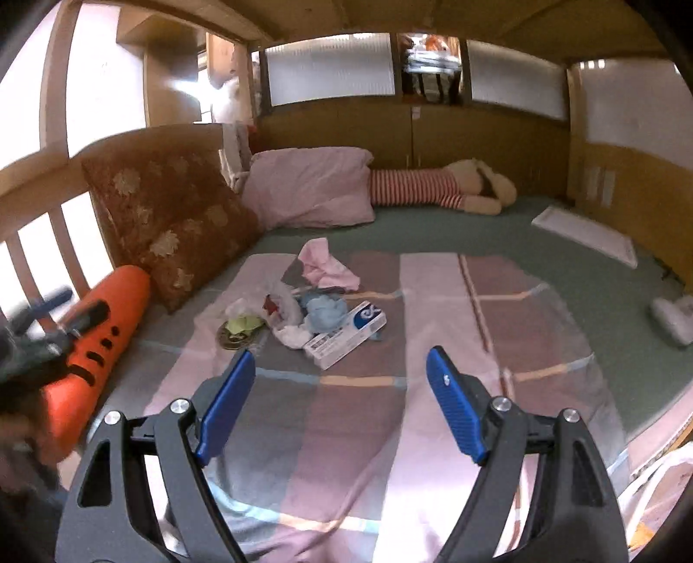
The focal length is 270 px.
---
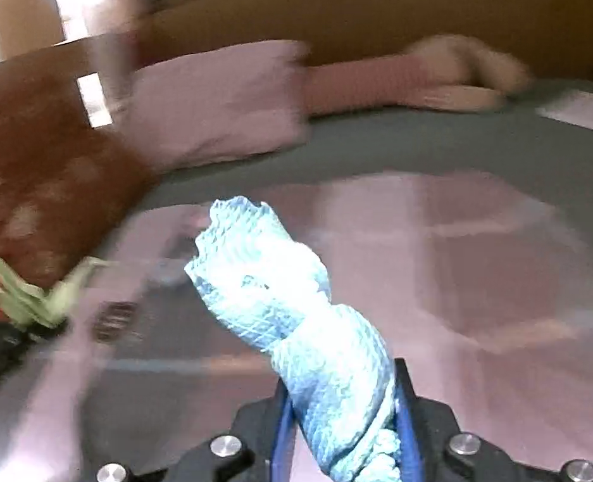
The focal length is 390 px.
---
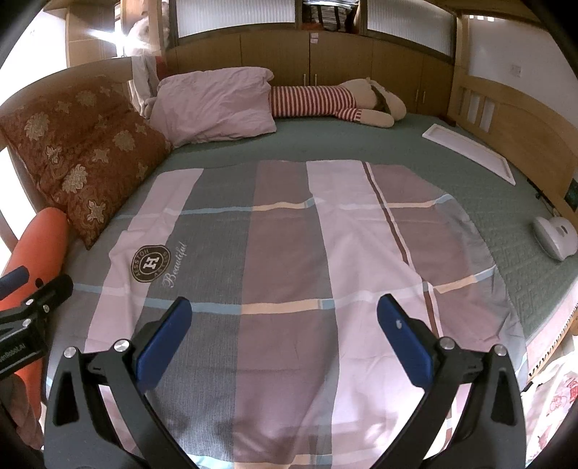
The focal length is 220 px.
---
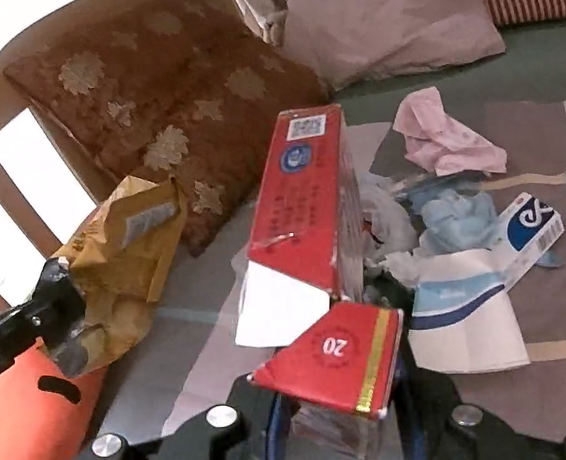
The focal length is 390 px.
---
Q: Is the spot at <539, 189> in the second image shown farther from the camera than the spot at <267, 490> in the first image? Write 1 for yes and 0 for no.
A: 1
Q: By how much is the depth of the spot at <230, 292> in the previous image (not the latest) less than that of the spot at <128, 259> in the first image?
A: 8.5 in
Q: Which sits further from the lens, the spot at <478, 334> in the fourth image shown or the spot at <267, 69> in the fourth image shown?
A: the spot at <267, 69> in the fourth image shown
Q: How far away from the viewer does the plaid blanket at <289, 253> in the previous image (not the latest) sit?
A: around 13.5 in
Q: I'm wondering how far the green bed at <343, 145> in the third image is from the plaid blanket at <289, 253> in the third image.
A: around 18.5 in
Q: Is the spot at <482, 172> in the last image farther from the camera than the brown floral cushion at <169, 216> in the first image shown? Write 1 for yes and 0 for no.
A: 0
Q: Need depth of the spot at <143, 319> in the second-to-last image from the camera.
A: around 10.1 in
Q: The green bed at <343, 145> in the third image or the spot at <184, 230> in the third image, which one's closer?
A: the spot at <184, 230> in the third image
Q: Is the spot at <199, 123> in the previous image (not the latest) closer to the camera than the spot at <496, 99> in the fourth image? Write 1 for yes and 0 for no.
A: 0
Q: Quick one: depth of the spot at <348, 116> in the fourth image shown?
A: around 27.0 in
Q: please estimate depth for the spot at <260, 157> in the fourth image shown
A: around 24.5 in
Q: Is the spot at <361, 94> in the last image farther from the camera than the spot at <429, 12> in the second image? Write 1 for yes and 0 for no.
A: 0
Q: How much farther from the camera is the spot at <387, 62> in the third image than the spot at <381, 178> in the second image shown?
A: 10.4 in
